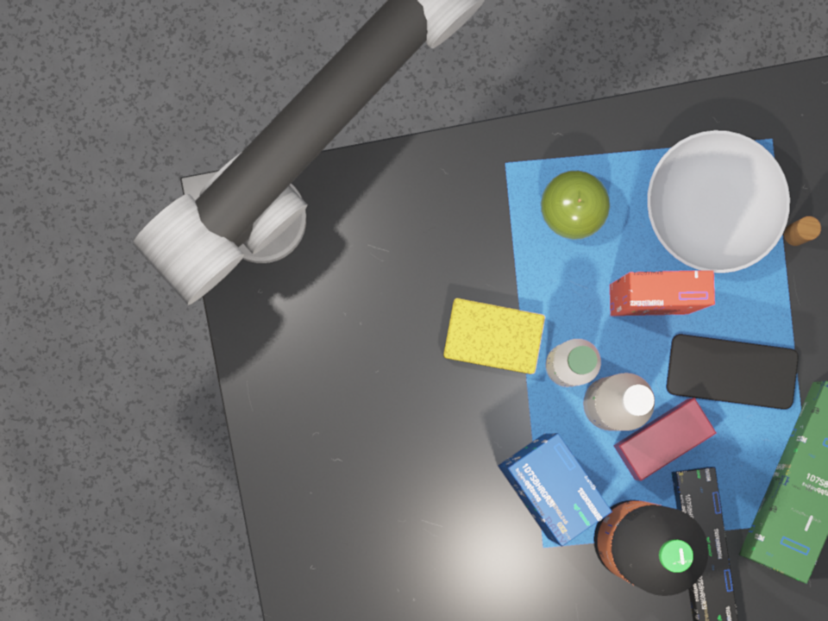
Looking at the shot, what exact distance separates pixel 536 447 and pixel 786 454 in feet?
1.028

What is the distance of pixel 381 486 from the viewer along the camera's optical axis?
2225 millimetres

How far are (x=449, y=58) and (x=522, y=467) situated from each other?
0.981 meters

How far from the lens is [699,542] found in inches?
77.74

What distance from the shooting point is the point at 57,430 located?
2846 millimetres

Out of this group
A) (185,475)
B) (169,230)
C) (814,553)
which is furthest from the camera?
(185,475)

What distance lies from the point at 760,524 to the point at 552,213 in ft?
1.342

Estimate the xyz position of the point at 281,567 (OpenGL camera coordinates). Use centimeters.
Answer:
(-14.7, -28.5, -221.7)

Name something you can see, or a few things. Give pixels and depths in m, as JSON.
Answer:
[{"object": "bowl", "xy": [718, 201], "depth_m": 2.250}, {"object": "cylinder", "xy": [802, 231], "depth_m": 2.186}]

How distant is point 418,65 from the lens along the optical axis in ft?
9.492

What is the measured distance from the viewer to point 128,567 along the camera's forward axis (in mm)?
2837

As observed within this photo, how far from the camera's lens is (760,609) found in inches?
87.72

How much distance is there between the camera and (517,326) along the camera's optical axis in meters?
2.208

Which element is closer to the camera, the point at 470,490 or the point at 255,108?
the point at 470,490

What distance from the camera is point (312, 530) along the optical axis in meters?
2.220

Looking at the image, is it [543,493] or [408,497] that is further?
[408,497]

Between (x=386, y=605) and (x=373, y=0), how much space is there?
1.031 meters

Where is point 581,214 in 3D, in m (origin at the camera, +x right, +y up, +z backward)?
(0.183, 0.105, -2.179)
